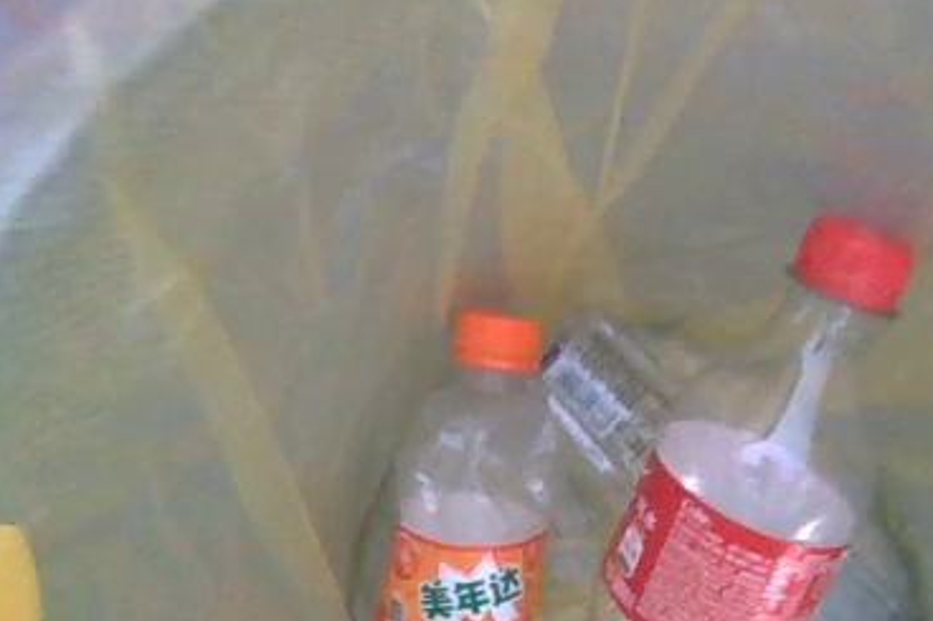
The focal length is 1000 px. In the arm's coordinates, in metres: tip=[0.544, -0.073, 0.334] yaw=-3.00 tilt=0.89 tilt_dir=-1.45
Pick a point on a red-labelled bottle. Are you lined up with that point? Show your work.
Red-labelled bottle: at (739, 543)
Going straight down, the gripper lands at: (515, 617)
Error right in the picture ≈ 0.060 m
Error up in the picture ≈ 0.016 m
Picture right, in the arm's axes = (cos(yaw), sin(yaw)) = (cos(-3.00), sin(-3.00)) = (-0.990, -0.141)
Picture up, in the arm's axes = (-sin(yaw), cos(yaw)) = (0.141, -0.990)
Move = error right × picture right + error up × picture up = 0.060 × (-0.990, -0.141) + 0.016 × (0.141, -0.990) = (-0.057, -0.024) m
Target = tip + move = (0.544, -0.073) + (-0.057, -0.024) = (0.487, -0.097) m
Length of the move = √((-0.057)² + (-0.024)²) = 0.062 m
Lined up (within 0.02 m)? 0.062 ≥ 0.02, so no
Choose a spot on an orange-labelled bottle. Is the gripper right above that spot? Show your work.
Orange-labelled bottle: at (465, 586)
Going straight down, the gripper lands at: (515, 617)
Error right in the picture ≈ -0.016 m
Error up in the picture ≈ 0.008 m
Picture right, in the arm's axes = (cos(yaw), sin(yaw)) = (cos(-3.00), sin(-3.00)) = (-0.990, -0.141)
Picture up, in the arm's axes = (-sin(yaw), cos(yaw)) = (0.141, -0.990)
Move = error right × picture right + error up × picture up = -0.016 × (-0.990, -0.141) + 0.008 × (0.141, -0.990) = (0.017, -0.006) m
Target = tip + move = (0.544, -0.073) + (0.017, -0.006) = (0.561, -0.079) m
Length of the move = √(0.017² + (-0.006)²) = 0.018 m
Lined up (within 0.02 m)? 0.018 < 0.02, so yes
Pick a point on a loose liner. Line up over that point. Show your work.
Loose liner: at (221, 229)
Going straight down, the gripper lands at: (515, 617)
Error right in the picture ≈ -0.059 m
Error up in the picture ≈ 0.068 m
Picture right, in the arm's axes = (cos(yaw), sin(yaw)) = (cos(-3.00), sin(-3.00)) = (-0.990, -0.141)
Picture up, in the arm's axes = (-sin(yaw), cos(yaw)) = (0.141, -0.990)
Move = error right × picture right + error up × picture up = -0.059 × (-0.990, -0.141) + 0.068 × (0.141, -0.990) = (0.068, -0.059) m
Target = tip + move = (0.544, -0.073) + (0.068, -0.059) = (0.612, -0.132) m
Length of the move = √(0.068² + (-0.059)²) = 0.090 m
Lined up to begin with (within 0.02 m)? 0.090 ≥ 0.02, so no
